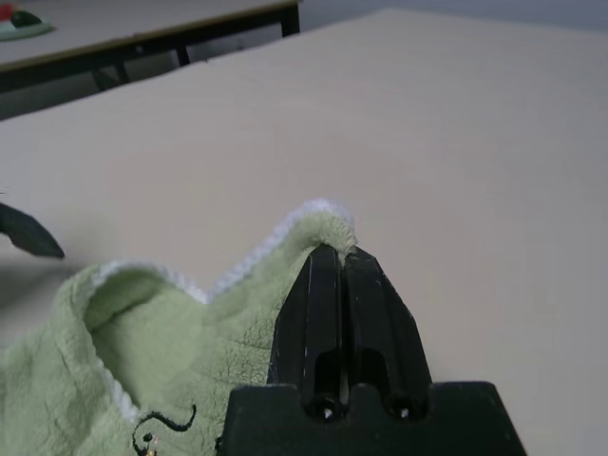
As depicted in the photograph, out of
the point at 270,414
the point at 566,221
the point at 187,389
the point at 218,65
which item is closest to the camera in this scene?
the point at 270,414

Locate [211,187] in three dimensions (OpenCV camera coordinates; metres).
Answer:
(-0.098, -0.046, 0.418)

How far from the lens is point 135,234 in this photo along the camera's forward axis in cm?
35.3

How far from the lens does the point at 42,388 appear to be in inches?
8.07

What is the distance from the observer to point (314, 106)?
1.935 feet

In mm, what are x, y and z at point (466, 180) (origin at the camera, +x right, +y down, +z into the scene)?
(185, -54, 413)

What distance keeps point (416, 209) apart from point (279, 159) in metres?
0.18

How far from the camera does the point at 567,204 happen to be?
37.1cm

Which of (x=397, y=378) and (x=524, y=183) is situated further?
(x=524, y=183)

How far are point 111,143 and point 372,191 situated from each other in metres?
0.36

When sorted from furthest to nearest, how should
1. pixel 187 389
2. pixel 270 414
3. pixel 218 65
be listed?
pixel 218 65 > pixel 187 389 > pixel 270 414

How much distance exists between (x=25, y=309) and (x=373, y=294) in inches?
12.37

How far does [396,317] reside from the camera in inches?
3.56

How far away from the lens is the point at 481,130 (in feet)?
1.66

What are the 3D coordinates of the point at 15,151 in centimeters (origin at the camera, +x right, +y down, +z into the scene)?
(-39.0, -10.7, 51.0)

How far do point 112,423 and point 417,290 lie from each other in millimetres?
221

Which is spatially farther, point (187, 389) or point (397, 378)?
point (187, 389)

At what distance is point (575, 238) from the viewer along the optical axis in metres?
0.33

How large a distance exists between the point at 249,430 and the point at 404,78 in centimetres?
72.1

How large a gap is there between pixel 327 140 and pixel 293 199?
14.2cm

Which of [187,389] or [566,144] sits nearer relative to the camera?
[187,389]

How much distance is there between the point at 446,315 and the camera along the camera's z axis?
0.894ft

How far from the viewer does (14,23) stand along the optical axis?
3.571 ft
